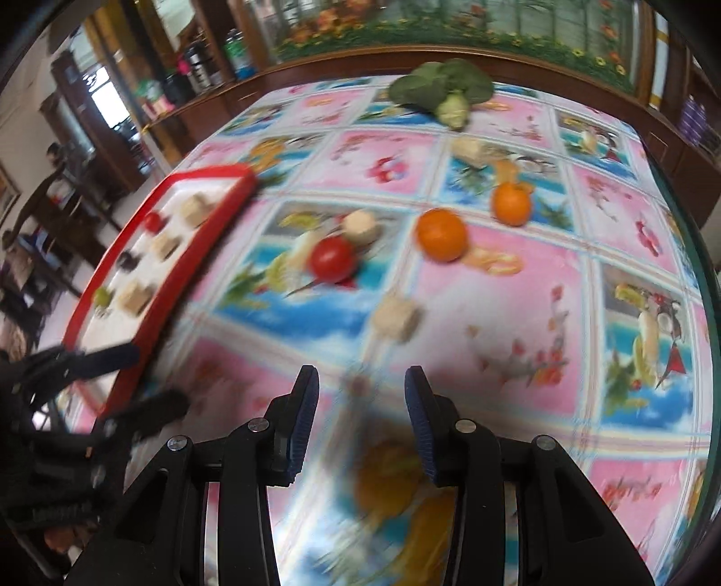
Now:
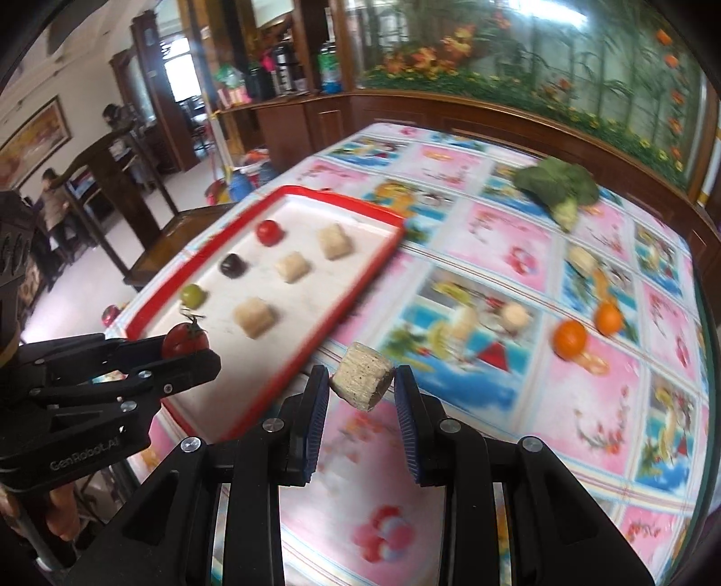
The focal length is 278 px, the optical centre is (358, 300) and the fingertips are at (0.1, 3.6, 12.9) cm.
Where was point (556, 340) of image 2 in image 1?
[421, 240]
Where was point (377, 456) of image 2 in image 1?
[217, 406]
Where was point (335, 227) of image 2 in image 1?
[192, 198]
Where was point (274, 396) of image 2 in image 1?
[144, 364]
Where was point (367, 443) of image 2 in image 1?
[208, 393]
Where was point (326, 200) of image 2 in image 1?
[197, 176]
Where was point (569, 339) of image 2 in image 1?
[435, 234]
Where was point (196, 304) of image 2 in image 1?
[105, 304]
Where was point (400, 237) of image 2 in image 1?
[249, 186]
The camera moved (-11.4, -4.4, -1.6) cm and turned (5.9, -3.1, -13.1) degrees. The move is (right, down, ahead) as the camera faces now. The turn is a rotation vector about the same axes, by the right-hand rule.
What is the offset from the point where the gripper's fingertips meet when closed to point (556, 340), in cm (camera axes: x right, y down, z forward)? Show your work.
Same point in image 1: (421, 240)
Lens distortion: too large to triangulate
Estimated depth ≈ 19.0 cm
Right of the camera ≈ 16.9 cm
Down from the camera ≈ 3.4 cm
Offset = (right, down, depth) − fingertips = (16.9, 3.4, 19.0) − (0.1, 3.6, 12.9) = (16.8, -0.2, 6.1) cm
Between the fingers? no
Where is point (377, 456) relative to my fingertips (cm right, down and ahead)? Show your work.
Same point in image 1: (217, 406)
Lens distortion: too large to triangulate
Estimated depth ≈ 17.2 cm
Right of the camera ≈ 1.4 cm
Down from the camera ≈ 10.9 cm
Offset = (right, down, depth) − fingertips = (1.4, 10.9, 17.2) − (0.1, 3.6, 12.9) = (1.3, 7.3, 4.3) cm
Between the fingers? no
